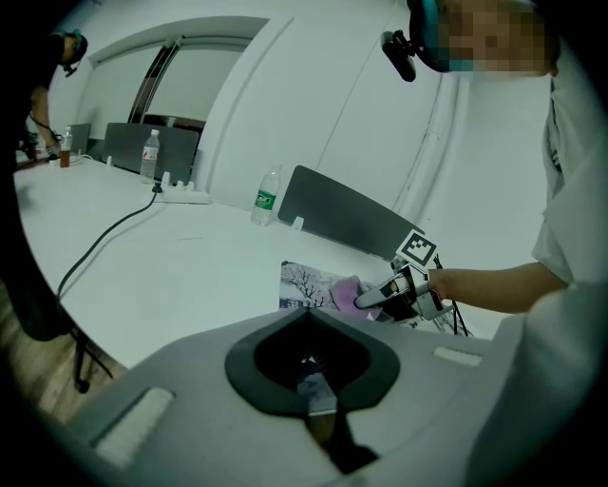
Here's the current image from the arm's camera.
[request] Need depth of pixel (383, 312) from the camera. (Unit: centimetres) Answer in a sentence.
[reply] The camera sees pixel (383, 312) at a depth of 24.3 cm.
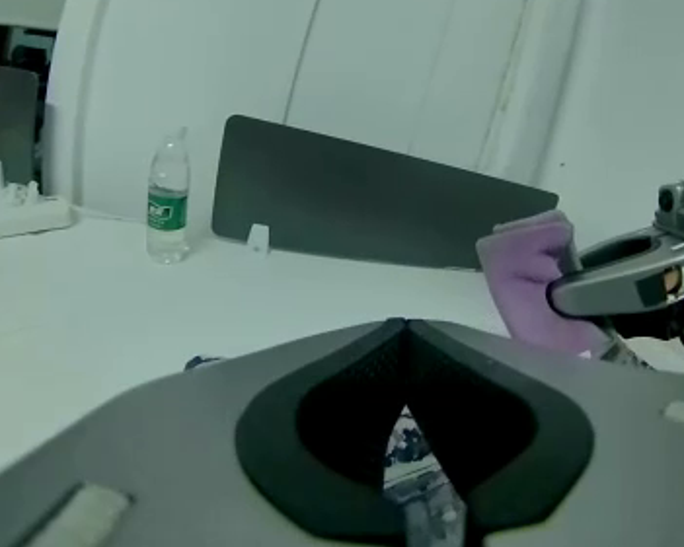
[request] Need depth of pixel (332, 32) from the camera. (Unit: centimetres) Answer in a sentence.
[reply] The camera sees pixel (332, 32) at a depth of 48.1 cm.
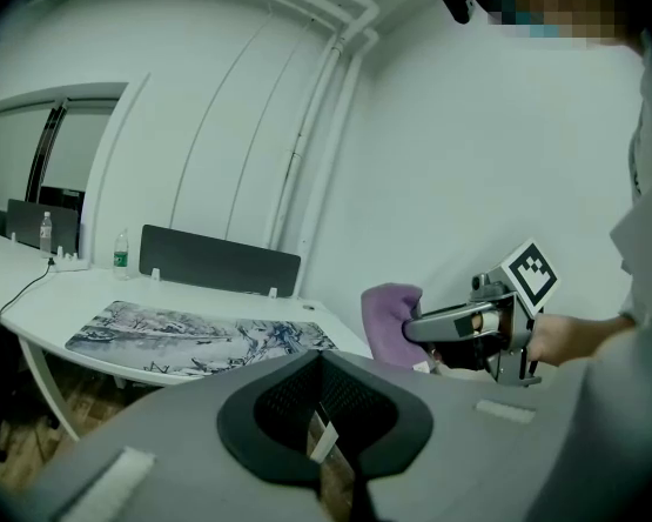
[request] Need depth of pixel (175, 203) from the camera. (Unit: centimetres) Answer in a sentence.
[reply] The camera sees pixel (175, 203) at a depth of 71.6 cm.
